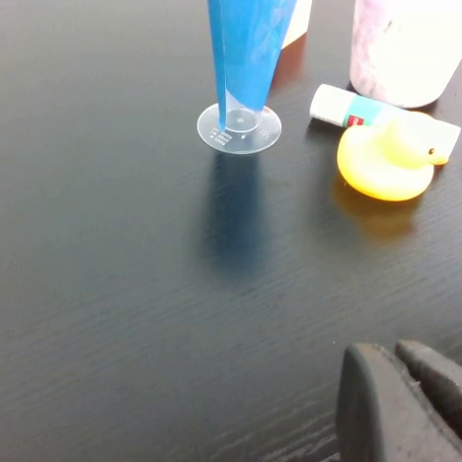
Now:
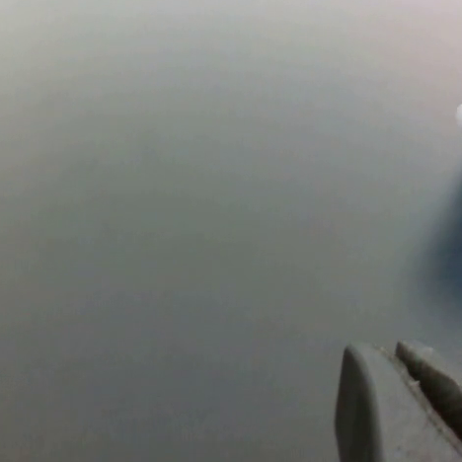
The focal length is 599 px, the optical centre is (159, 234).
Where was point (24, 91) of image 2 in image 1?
out of view
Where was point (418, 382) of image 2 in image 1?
on the gripper
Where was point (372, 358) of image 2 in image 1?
on the gripper
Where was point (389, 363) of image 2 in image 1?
on the gripper
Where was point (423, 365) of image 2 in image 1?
on the gripper
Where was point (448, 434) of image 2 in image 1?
on the gripper
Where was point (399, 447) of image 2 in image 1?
on the gripper
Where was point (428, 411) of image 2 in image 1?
on the gripper
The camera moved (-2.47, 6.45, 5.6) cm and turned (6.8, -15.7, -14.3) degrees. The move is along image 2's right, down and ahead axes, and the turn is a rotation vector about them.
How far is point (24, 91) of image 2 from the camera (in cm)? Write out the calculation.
Same point in image 1: out of view, so can't triangulate
Estimated depth ≈ 33.4 cm
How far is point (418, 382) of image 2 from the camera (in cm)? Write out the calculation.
Same point in image 1: it moves with the camera, so can't triangulate
Estimated depth ≈ 9.8 cm
